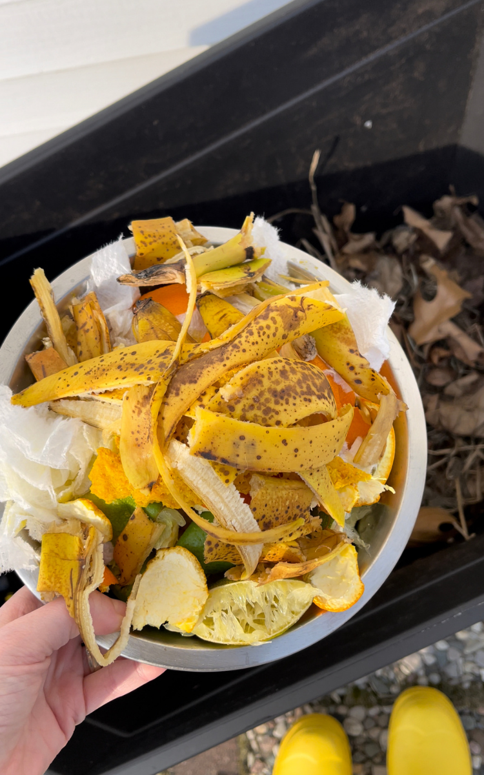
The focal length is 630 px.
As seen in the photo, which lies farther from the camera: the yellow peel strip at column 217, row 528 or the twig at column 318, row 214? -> the twig
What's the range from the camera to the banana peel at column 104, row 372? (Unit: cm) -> 33.1 cm
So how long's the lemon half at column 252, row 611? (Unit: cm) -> 7.5 cm
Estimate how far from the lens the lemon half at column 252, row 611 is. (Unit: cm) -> 37.8 cm
